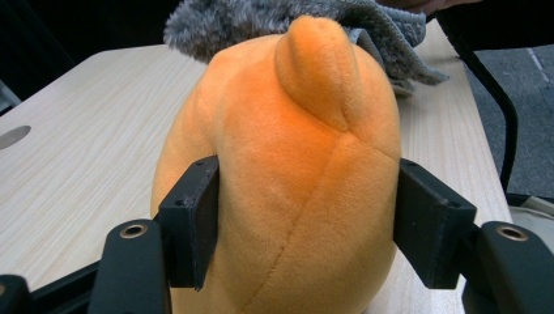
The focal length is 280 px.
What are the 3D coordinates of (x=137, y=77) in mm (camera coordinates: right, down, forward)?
(-204, -116, 414)

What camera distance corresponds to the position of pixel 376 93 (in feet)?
0.260

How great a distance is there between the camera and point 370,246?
0.080 meters

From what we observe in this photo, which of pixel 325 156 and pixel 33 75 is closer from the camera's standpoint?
pixel 325 156

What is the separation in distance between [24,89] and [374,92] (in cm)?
220.4

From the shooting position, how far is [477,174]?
184 mm

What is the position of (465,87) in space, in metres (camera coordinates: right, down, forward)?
(0.167, -0.062, 0.249)

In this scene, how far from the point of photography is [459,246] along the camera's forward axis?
68 mm

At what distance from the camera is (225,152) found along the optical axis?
84 mm

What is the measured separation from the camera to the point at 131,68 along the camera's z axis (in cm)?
44.6

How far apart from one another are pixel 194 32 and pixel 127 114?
22.8 cm

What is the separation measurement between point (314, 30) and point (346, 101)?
0.78 inches

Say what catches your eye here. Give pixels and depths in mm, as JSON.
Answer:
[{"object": "plush", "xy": [294, 143], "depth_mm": 74}]

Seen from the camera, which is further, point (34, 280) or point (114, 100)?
point (114, 100)

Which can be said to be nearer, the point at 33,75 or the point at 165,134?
the point at 165,134

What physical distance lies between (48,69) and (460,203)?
2.178 meters

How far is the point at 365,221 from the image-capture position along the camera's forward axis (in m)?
0.078

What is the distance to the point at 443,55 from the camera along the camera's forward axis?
0.952 feet
